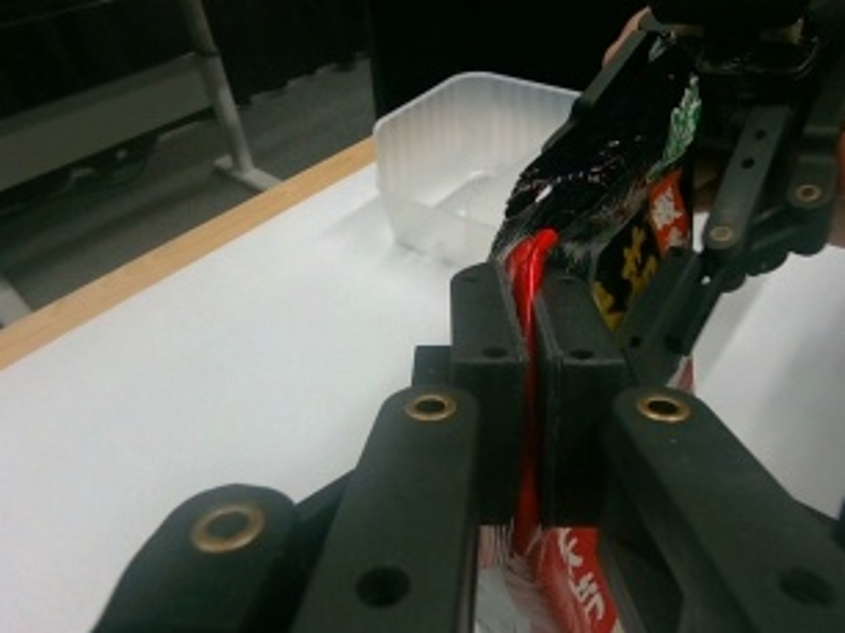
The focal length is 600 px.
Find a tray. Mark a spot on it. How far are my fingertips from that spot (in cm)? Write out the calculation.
Where the fingertips would meet: pixel (529, 366), depth ≈ 11.2 cm
Tray: pixel (470, 167), depth ≈ 53.7 cm
Forward = object depth - fingertip depth = 53.7 - 11.2 = 42.5 cm
Right of the fingertips ≈ -1.2 cm
Down from the fingertips ≈ -15.3 cm
Distance = √(forward² + right² + down²) = √(42.5² + (-1.2)² + (-15.3)²) = 45.2 cm
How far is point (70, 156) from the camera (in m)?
1.503
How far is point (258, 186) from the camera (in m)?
1.821
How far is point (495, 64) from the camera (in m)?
1.340
